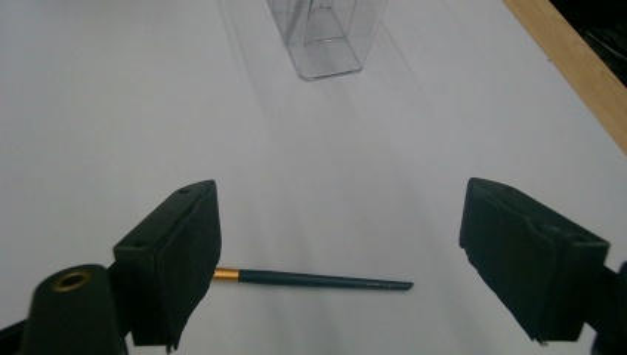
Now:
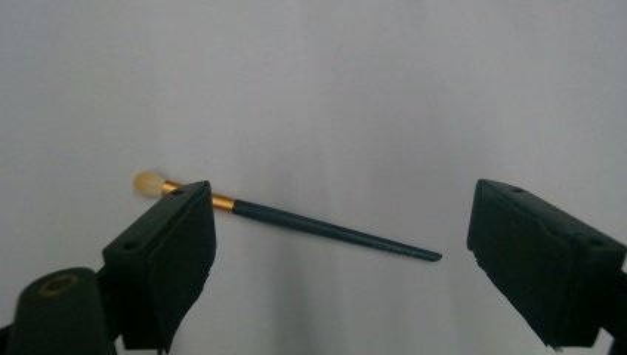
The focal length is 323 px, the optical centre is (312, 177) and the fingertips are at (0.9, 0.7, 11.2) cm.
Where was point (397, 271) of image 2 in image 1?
[381, 304]
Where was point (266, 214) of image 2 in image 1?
[267, 277]
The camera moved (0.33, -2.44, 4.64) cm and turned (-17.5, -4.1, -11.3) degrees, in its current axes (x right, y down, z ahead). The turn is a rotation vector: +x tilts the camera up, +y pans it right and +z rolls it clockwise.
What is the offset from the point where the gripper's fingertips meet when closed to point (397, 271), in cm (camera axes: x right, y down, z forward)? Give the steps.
In image 1: (381, 304)
Lens distortion: small
Without the rotation = (381, 304) rotated by (17.5, 4.1, 11.3) degrees = (384, 213)
Parallax in y = 213 - 271 = -58 px
Pixels from centre = 213 - 177 = 36 px
Depth = (focal length × move down - pixels from centre × move ahead) / parallax = (323 × (-2.44) - 36 × 4.64) / (-58) = (-788.12 - 167.04) / (-58) = -955.16 / (-58) = 16.5 cm
Right of the camera = (x - centre x) × depth / focal length = (397 - 312) × 16.5 / 323 = 4.3 cm
Down from the camera = (y - centre y) × depth / focal length = (271 - 177) × 16.5 / 323 = 4.8 cm
From the fingertips = (right, down, depth) - fingertips = (4.3, 4.8, 16.5) - (0.9, 0.7, 11.2) = (3.4, 4.1, 5.3) cm
Is that point where the fingertips would close? no
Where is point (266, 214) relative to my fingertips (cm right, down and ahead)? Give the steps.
In image 1: (267, 277)
Lens distortion: small
Without the rotation = (267, 277) rotated by (17.5, 4.1, 11.3) degrees = (283, 168)
Parallax in y = 168 - 214 = -46 px
Pixels from centre = 168 - 177 = -9 px
Depth = (focal length × move down - pixels from centre × move ahead) / parallax = (323 × (-2.44) - (-9) × 4.64) / (-46) = (-788.12 - (-41.76)) / (-46) = -746.36 / (-46) = 16.2 cm
Right of the camera = (x - centre x) × depth / focal length = (266 - 312) × 16.2 / 323 = -2.3 cm
Down from the camera = (y - centre y) × depth / focal length = (214 - 177) × 16.2 / 323 = 1.9 cm
From the fingertips = (right, down, depth) - fingertips = (-2.3, 1.9, 16.2) - (0.9, 0.7, 11.2) = (-3.2, 1.2, 5.0) cm
Is that point where the fingertips would close? no
